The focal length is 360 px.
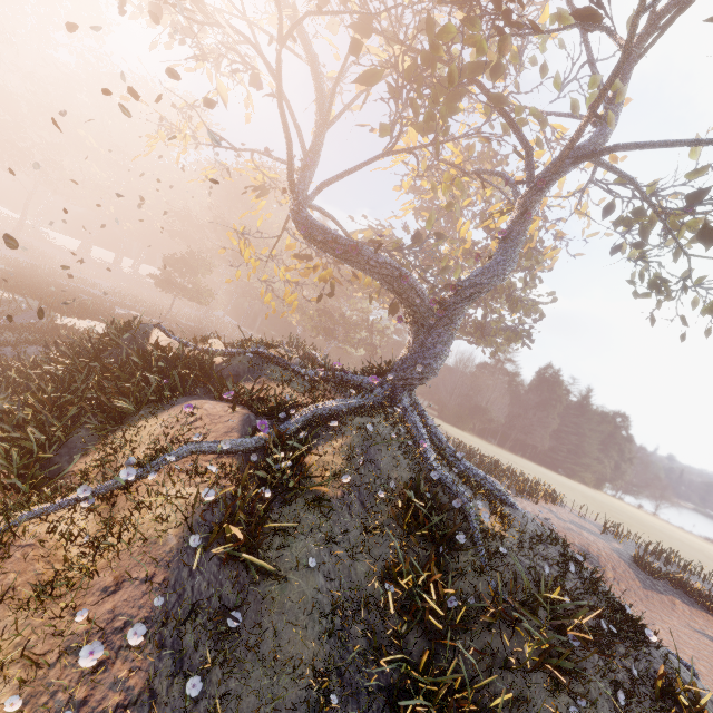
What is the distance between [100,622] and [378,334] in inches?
1747

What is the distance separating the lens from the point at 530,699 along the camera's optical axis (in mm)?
6062

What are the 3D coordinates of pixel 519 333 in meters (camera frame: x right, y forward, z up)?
(16.32, 35.66, 2.28)

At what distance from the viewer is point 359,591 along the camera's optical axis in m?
7.36

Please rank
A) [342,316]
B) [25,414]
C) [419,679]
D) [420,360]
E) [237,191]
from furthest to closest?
[237,191] → [342,316] → [420,360] → [25,414] → [419,679]

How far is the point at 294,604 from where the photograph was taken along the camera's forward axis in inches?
258

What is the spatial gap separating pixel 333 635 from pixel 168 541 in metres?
3.46

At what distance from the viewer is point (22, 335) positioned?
18938mm

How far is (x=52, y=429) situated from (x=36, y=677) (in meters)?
6.41

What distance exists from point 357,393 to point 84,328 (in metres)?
20.7

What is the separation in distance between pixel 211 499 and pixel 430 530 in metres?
5.16

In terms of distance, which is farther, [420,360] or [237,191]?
[237,191]

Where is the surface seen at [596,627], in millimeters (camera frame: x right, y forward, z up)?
(5324, 7906, -6016)

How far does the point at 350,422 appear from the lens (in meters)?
10.7

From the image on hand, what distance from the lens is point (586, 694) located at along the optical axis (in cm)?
633

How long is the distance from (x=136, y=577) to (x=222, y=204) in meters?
59.6

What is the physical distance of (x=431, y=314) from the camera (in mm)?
14562

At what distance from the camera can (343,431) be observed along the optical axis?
1052 centimetres

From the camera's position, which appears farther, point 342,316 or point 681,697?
point 342,316

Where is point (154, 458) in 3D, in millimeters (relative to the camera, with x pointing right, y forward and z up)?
(-4402, 7762, -2219)

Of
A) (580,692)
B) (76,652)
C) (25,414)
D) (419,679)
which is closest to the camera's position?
(76,652)

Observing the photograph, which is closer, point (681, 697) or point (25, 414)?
point (681, 697)

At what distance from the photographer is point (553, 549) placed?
9.89m
